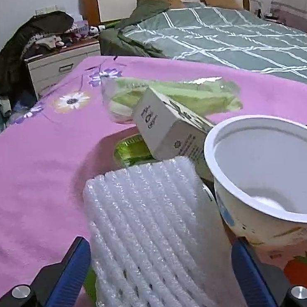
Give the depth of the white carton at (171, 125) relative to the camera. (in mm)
around 161 millimetres
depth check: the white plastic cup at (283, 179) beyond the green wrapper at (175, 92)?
no
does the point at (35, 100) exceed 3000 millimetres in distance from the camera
no
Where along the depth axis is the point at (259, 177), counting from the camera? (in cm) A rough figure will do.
around 17 centimetres
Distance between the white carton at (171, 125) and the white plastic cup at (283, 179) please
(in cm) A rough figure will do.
around 9 centimetres
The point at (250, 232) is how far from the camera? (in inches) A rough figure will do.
around 5 inches
